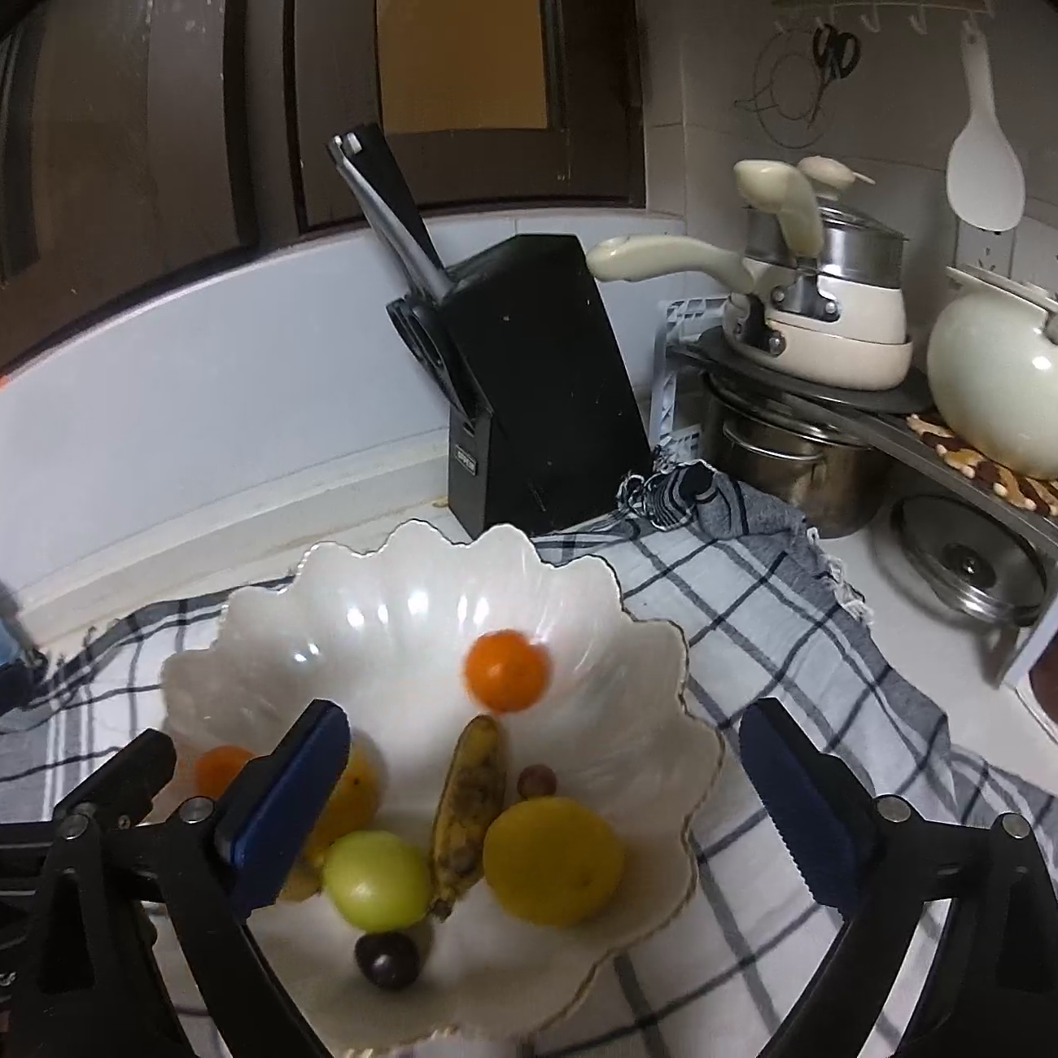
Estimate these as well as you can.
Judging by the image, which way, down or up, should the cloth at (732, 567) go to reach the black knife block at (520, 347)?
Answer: up
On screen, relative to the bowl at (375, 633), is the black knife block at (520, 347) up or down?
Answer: up
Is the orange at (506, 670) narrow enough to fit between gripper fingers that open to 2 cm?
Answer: nope
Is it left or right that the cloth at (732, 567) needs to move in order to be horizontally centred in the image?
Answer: left
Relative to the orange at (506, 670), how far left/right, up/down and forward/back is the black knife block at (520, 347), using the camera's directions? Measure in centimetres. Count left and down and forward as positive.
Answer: -0.4, -19.5, 4.8
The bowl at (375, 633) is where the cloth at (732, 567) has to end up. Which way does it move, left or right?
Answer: left
